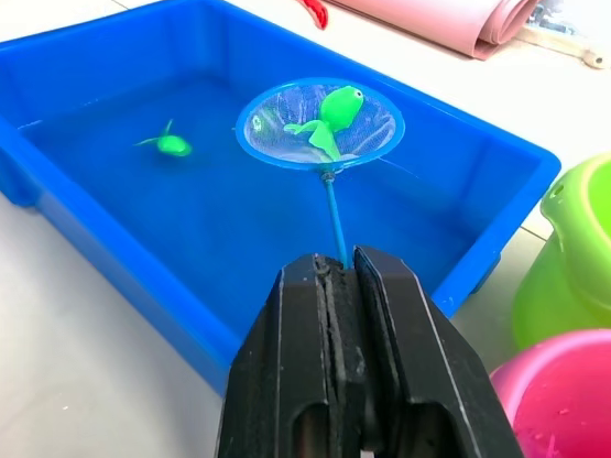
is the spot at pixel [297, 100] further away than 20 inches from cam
no
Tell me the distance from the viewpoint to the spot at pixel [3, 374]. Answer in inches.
About 8.0 inches.
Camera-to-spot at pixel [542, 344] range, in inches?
Approximately 5.2 inches.
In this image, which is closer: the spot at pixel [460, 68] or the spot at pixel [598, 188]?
The spot at pixel [598, 188], by the look of it.
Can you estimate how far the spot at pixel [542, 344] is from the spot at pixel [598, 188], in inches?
Around 3.9 inches.
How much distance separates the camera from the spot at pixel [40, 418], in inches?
It's about 7.5 inches away.
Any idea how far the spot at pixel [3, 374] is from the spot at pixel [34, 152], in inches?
approx 4.2 inches
